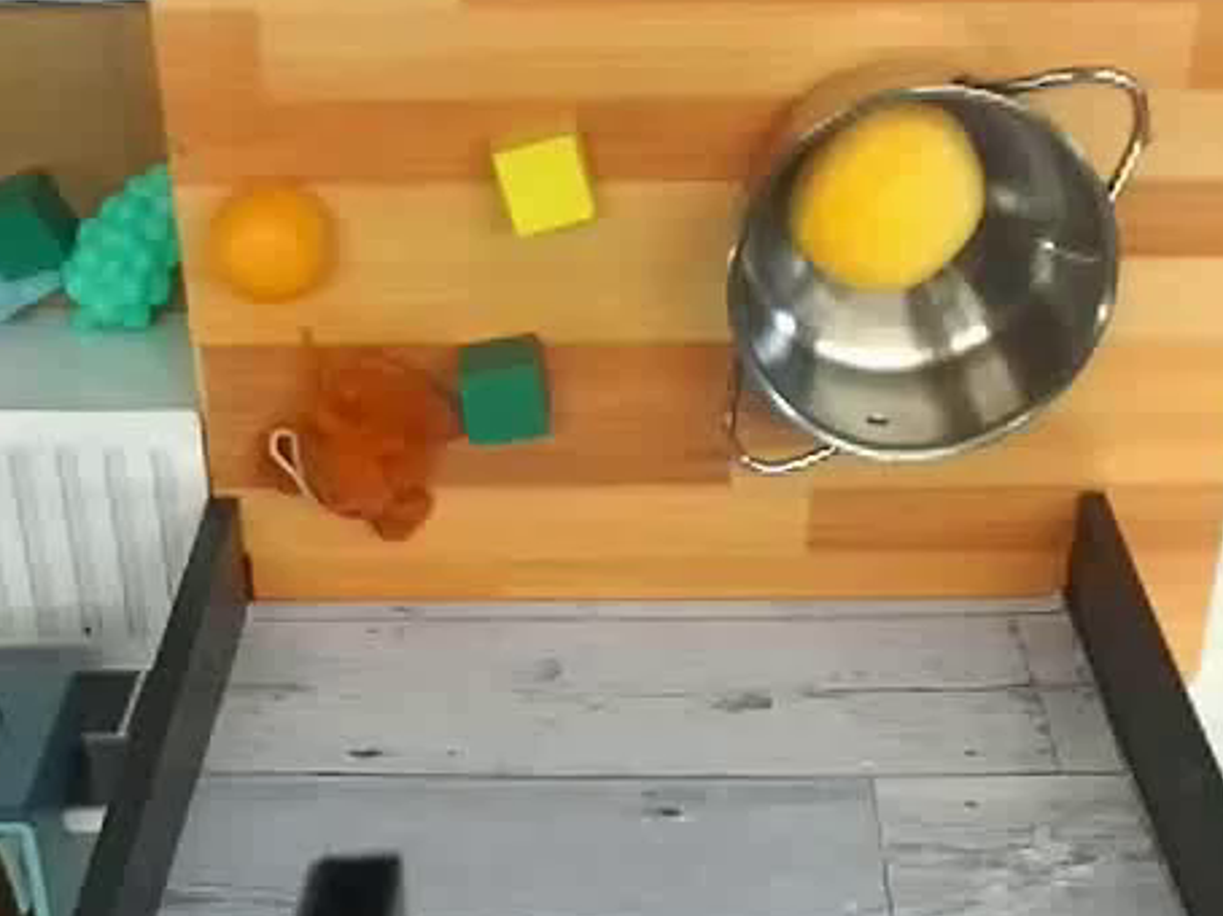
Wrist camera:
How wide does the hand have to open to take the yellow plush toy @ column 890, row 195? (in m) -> Around 0.065 metres across.
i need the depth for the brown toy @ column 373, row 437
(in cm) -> Looks like 71.9 centimetres.
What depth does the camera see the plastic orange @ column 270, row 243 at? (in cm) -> Looks like 69.0 centimetres.
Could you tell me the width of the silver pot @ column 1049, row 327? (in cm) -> 13.5 centimetres
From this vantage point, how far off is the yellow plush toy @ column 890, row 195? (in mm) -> The camera is 665 millimetres from the yellow plush toy @ column 890, row 195.
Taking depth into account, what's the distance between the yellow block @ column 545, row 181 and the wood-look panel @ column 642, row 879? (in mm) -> Estimated: 241 millimetres.
